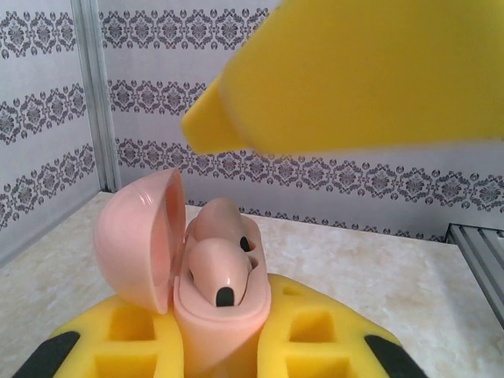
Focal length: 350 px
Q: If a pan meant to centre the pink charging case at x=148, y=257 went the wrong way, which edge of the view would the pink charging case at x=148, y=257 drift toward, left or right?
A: left
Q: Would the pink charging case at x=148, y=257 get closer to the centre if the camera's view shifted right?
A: no
